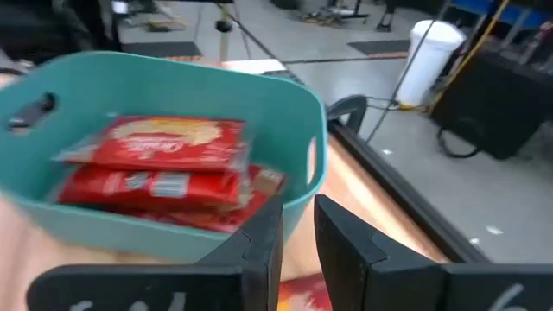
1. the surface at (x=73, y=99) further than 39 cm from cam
No.
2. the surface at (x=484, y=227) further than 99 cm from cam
Yes.
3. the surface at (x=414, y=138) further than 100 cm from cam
Yes.
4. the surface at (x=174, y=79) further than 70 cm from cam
No.
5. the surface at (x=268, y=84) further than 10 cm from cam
Yes.
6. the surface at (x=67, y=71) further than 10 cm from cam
Yes.
